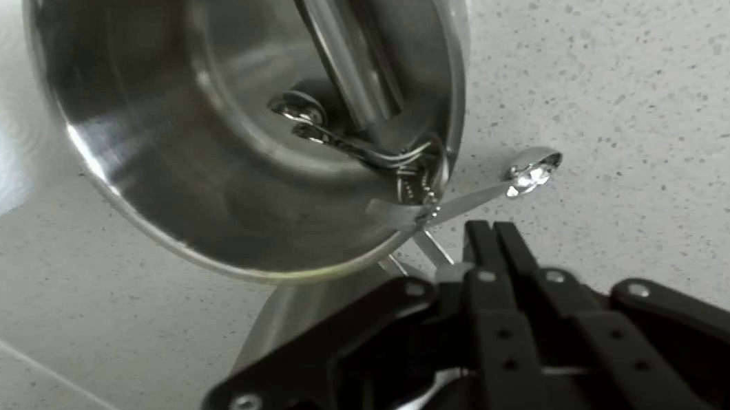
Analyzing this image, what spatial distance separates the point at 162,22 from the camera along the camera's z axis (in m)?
0.263

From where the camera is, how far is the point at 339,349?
0.324ft

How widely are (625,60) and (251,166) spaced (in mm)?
205

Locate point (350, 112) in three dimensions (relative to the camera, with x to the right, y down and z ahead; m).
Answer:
(-0.007, -0.048, 0.259)

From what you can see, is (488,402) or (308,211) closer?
(488,402)

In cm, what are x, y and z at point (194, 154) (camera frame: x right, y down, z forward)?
(-9.1, -2.7, 27.8)

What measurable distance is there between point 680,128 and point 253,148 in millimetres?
230

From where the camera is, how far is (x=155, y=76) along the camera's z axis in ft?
0.877

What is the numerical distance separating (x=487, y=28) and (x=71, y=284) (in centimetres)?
38.3

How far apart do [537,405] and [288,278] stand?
0.549 feet

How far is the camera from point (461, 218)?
0.304m

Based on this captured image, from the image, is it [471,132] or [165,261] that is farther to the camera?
[165,261]

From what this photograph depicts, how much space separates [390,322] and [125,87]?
20.9cm

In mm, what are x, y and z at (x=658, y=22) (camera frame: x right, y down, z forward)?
(138, -86, 229)

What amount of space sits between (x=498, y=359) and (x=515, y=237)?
6.8 cm

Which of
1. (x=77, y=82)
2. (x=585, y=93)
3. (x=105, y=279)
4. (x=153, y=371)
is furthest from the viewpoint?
(x=153, y=371)

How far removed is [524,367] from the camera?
0.086 m

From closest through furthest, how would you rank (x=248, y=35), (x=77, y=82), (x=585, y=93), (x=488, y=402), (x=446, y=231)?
(x=488, y=402) → (x=77, y=82) → (x=585, y=93) → (x=248, y=35) → (x=446, y=231)

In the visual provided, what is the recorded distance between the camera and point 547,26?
24.3 centimetres

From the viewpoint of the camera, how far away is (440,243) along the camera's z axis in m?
0.317

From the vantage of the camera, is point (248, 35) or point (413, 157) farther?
point (248, 35)

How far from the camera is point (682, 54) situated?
0.761 ft

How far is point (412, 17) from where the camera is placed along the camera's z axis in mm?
243
